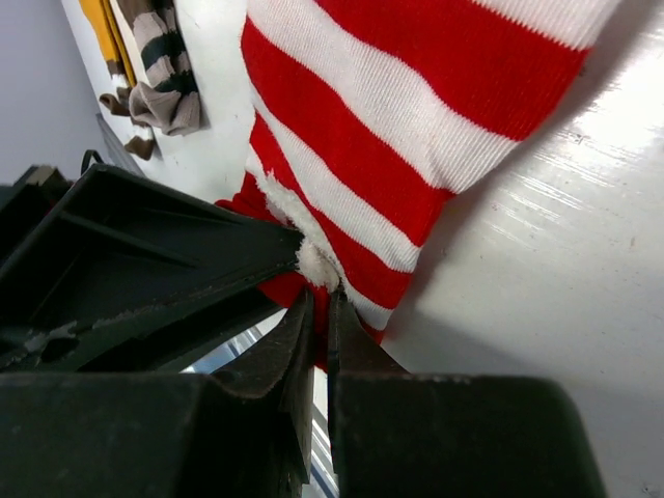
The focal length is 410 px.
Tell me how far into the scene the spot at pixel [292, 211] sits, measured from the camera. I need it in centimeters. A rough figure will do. 13
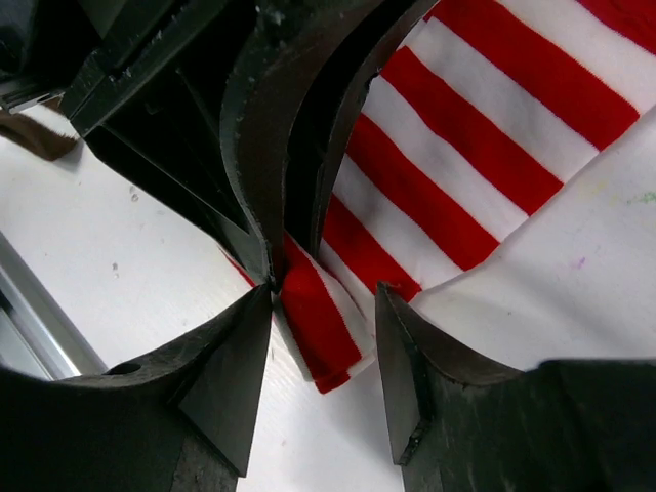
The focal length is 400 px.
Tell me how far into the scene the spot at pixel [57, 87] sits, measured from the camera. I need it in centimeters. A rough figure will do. 10
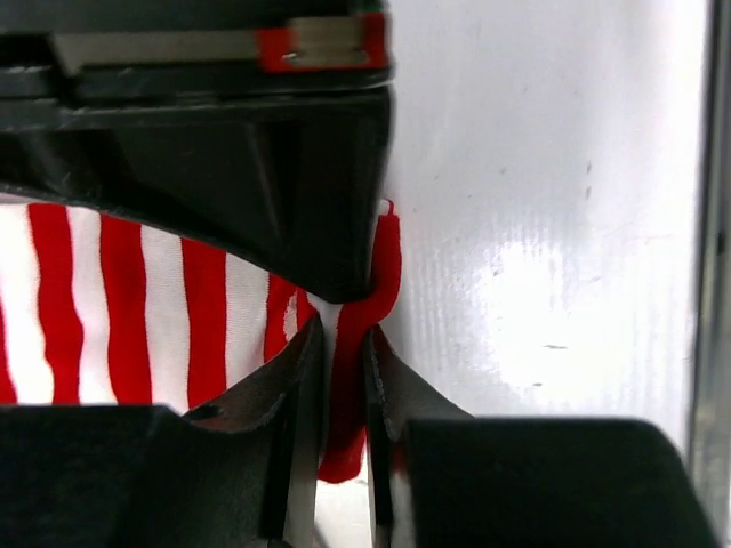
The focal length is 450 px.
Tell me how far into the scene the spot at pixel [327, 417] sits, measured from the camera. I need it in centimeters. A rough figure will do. 13
